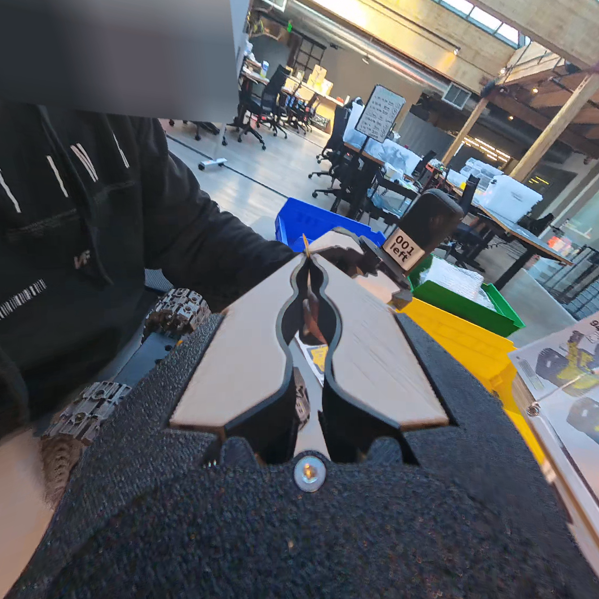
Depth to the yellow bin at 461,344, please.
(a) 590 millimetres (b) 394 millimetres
a
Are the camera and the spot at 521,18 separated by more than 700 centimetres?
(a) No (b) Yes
a
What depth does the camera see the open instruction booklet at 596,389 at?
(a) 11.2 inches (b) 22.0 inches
a
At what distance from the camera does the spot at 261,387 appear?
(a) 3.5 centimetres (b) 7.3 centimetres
b
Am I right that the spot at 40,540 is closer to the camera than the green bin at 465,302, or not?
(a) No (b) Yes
b
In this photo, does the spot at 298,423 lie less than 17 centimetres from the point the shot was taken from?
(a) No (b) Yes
a
